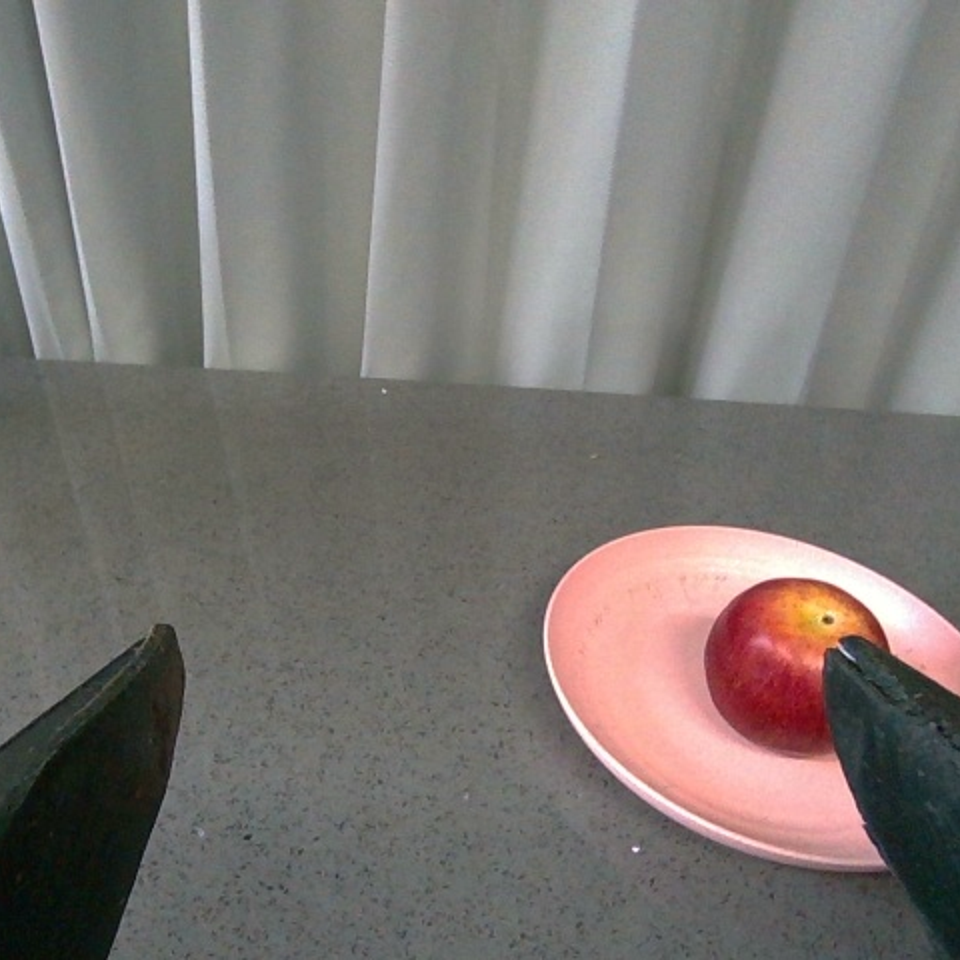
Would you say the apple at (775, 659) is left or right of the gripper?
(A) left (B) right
(B)
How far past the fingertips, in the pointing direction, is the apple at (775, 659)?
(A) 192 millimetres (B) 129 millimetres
(A)
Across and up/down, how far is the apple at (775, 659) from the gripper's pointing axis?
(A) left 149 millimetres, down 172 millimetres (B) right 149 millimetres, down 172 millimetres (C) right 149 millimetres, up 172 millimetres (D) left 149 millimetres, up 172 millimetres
(B)
